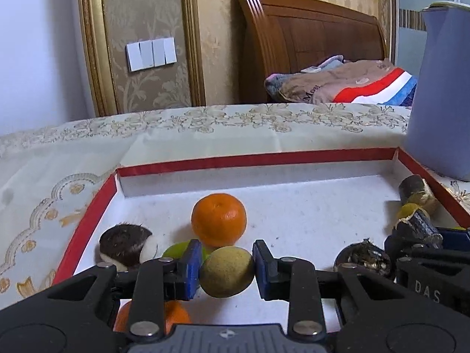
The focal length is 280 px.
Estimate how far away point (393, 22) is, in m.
2.262
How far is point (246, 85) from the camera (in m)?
1.121
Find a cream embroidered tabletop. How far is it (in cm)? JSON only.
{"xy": [25, 170], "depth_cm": 35.0}
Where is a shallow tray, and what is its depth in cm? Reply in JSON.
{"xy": [88, 215], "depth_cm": 20.6}
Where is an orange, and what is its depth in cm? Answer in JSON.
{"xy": [219, 219], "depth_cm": 20.0}
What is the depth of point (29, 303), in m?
0.059
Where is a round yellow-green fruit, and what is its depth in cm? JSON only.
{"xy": [226, 276], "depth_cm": 12.4}
